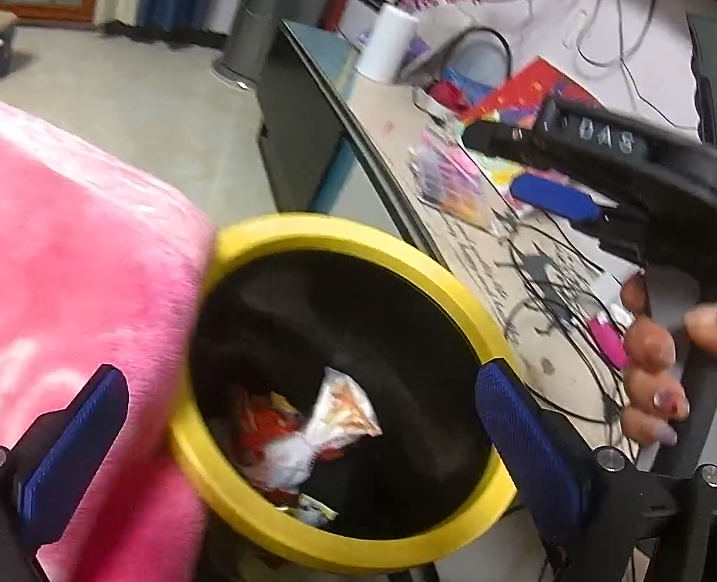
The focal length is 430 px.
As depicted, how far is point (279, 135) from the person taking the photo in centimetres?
110.2

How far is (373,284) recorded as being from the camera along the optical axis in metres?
0.39

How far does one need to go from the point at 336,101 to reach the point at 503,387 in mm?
835

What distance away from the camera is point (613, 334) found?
1.945 ft

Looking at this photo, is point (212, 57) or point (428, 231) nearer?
point (428, 231)

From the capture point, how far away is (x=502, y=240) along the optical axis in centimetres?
67.3

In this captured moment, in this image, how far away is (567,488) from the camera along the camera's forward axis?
7.2cm

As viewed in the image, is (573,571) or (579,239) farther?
(579,239)

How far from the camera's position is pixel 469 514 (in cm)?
23.3

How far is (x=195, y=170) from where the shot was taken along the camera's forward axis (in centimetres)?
116.8

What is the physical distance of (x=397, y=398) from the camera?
17.06 inches

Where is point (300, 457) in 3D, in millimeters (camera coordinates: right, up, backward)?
(-55, -174, -419)

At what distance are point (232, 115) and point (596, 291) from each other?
1377 millimetres

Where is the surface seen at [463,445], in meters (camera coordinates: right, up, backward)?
(0.093, -0.134, -0.348)

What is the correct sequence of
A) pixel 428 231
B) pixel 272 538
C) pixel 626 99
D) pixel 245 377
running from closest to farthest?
pixel 272 538 → pixel 245 377 → pixel 428 231 → pixel 626 99

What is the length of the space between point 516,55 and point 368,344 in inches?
34.02

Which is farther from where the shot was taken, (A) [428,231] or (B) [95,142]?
(B) [95,142]

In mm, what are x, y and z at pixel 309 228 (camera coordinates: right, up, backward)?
(-39, 51, -345)

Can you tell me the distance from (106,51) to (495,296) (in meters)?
1.89

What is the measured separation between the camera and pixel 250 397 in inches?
18.12

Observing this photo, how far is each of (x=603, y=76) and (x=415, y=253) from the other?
69.2cm

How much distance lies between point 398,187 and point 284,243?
0.35m

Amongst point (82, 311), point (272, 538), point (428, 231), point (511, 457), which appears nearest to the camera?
point (511, 457)
